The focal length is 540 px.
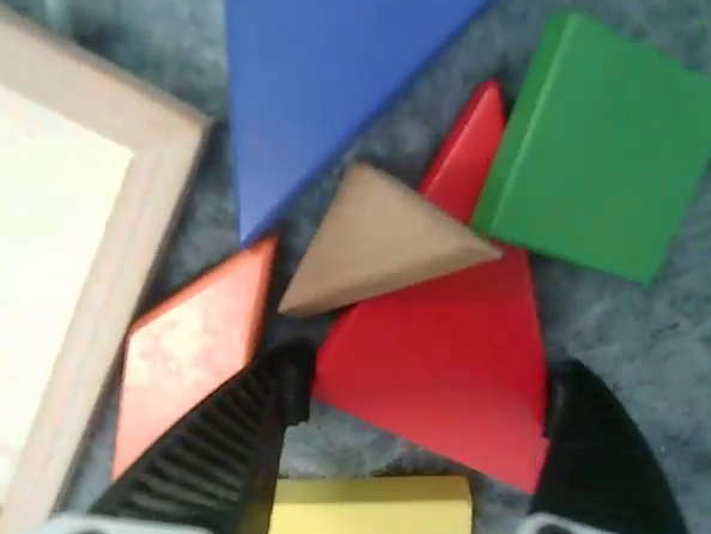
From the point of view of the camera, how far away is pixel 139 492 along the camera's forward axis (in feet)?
0.27

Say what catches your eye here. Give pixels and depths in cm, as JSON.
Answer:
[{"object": "big blue triangle", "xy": [332, 83], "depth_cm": 8.7}, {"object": "red triangle", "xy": [438, 369], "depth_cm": 11.0}, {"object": "green square", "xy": [600, 147], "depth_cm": 8.7}, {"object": "tan triangle", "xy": [378, 242], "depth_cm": 8.7}]

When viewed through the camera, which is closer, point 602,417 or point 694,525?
point 602,417

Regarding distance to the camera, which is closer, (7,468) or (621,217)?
(621,217)

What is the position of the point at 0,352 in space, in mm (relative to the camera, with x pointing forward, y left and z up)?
(114, 75, -18)

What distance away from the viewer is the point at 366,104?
3.46 inches

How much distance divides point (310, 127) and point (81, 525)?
66 mm

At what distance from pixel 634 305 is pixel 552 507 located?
0.158 feet

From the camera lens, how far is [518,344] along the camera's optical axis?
109mm

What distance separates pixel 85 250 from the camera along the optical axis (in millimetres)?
105

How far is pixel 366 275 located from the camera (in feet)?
0.29

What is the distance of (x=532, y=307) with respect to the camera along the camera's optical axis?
0.11 meters

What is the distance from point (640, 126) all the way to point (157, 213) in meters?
0.08

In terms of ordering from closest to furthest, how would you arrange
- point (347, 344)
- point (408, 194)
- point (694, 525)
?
1. point (408, 194)
2. point (347, 344)
3. point (694, 525)

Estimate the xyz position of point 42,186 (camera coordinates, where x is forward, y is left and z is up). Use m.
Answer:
(0.100, 0.058, 0.015)

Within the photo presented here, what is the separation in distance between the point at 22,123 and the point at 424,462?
107mm

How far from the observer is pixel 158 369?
0.362 ft

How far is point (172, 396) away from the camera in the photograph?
113 millimetres
